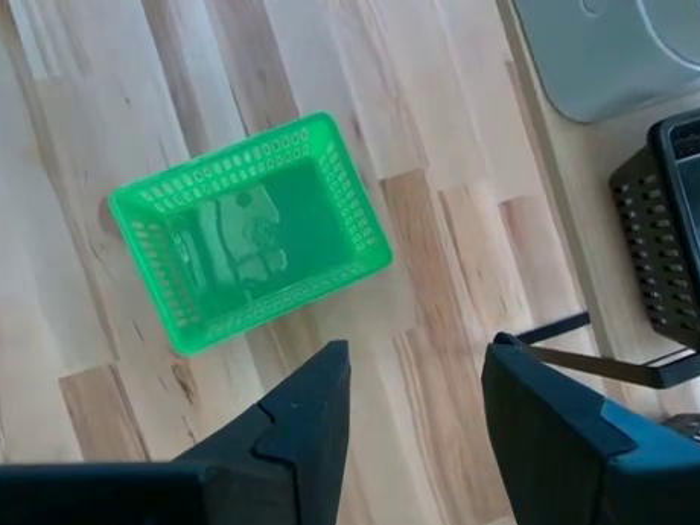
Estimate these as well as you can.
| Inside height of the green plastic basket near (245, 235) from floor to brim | 5.6cm |
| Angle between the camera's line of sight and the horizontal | 82 deg |
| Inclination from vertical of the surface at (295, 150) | 11 deg |
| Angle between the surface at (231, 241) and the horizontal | 0 deg |
